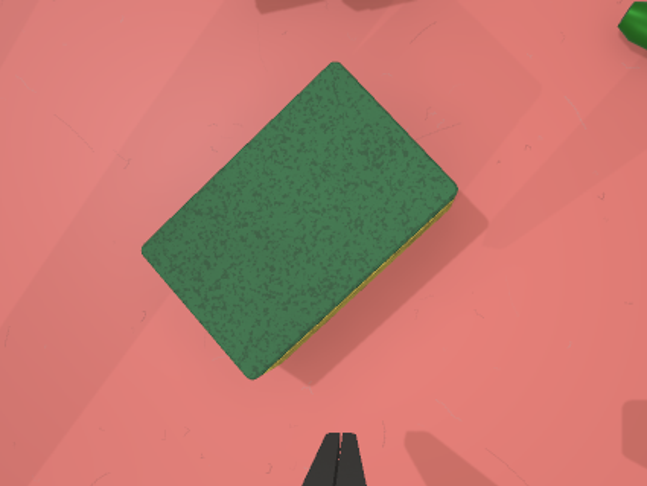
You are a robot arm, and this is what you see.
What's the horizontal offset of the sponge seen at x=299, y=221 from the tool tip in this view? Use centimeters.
1.7cm to the left
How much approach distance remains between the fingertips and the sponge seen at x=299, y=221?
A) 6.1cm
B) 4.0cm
B) 4.0cm
